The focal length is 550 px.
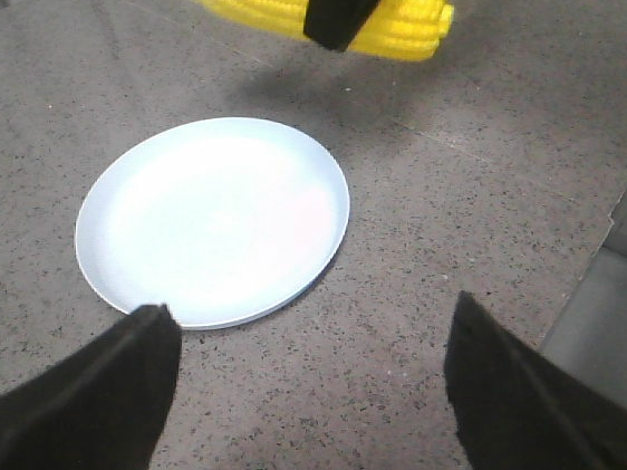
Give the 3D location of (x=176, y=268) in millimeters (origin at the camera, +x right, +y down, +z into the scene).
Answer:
(-90, 22, 361)

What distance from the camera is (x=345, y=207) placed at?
14.32 inches

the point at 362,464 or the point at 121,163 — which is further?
the point at 121,163

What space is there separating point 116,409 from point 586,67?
0.492m

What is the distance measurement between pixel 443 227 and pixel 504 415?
28.7cm

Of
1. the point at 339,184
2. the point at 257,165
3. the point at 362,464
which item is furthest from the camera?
the point at 257,165

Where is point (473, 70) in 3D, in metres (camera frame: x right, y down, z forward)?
(0.140, -0.143, 0.476)

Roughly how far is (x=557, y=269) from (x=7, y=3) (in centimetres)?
64.5

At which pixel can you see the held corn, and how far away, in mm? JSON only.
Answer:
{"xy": [258, 2], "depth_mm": 328}

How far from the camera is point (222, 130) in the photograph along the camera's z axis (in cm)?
42.7

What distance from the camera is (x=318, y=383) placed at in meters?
0.309

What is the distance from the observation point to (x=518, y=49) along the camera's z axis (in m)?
0.491

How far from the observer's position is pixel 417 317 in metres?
0.330

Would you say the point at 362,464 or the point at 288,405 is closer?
the point at 362,464

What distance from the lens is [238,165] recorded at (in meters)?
0.417

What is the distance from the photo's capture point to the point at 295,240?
1.208 feet

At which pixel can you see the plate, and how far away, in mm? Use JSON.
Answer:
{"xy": [213, 217], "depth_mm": 386}

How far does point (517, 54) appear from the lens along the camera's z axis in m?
0.486
